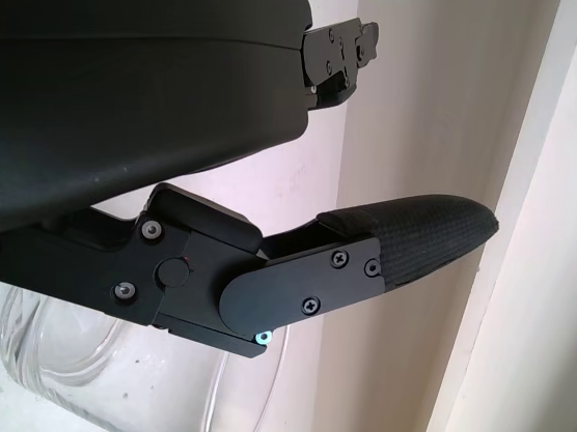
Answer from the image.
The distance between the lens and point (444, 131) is 46.4 cm.
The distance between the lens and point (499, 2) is 41.2 cm.
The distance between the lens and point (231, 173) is 29.4 cm.
